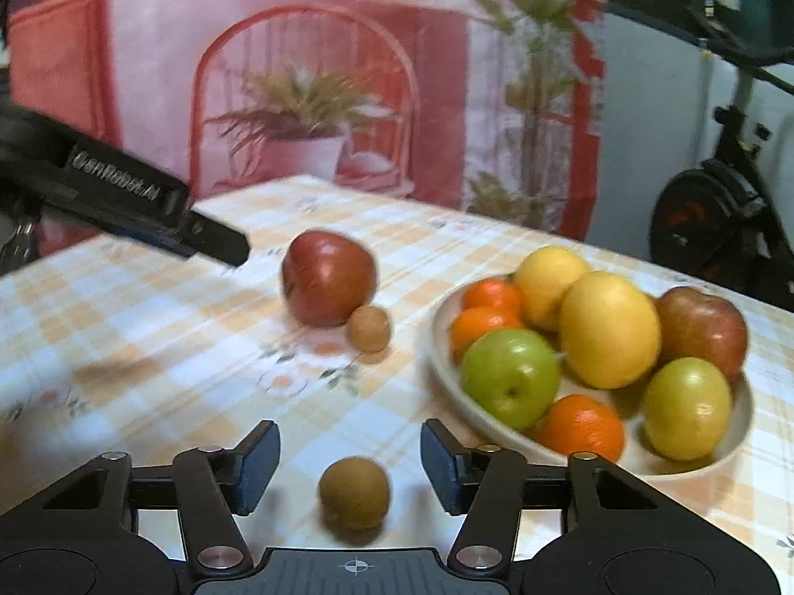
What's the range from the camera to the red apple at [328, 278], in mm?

248mm.

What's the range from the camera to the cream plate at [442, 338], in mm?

233mm.

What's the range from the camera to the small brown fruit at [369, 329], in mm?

245mm.

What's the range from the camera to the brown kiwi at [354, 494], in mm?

145mm.

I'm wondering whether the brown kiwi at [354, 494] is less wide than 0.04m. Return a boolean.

True

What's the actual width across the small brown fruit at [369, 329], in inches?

1in.

